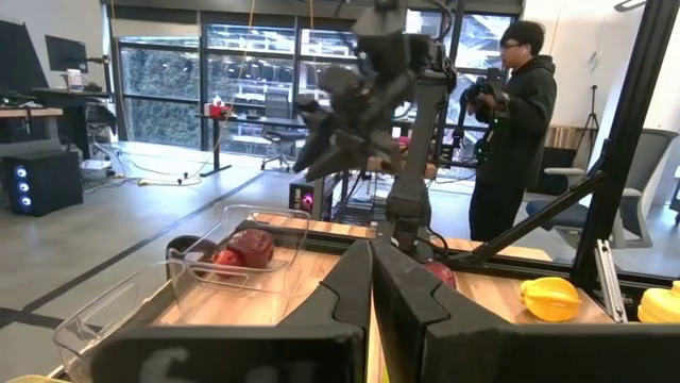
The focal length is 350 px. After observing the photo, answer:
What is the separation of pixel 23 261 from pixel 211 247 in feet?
7.672

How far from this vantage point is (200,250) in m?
0.649

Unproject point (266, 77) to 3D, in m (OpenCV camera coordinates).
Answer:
(-1.016, -1.574, 4.589)

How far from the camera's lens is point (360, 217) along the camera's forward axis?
8.873ft

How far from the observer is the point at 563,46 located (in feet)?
12.283

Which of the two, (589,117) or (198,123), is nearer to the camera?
(589,117)

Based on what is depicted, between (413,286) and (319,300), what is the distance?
0.021 metres

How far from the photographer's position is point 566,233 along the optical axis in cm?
224.3

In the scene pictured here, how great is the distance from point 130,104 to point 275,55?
232.2cm

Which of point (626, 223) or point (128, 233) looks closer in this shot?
point (626, 223)

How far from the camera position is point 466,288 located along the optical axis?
649mm

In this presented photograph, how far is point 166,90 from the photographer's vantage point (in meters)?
4.845

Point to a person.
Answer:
[515,128]

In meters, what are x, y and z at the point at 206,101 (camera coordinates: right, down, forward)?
(-1.895, -1.305, 4.794)

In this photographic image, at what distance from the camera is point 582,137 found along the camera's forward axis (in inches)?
149.61

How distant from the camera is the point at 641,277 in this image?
70.8cm

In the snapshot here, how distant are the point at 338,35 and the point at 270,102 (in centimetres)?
123.9

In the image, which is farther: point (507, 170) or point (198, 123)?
point (198, 123)
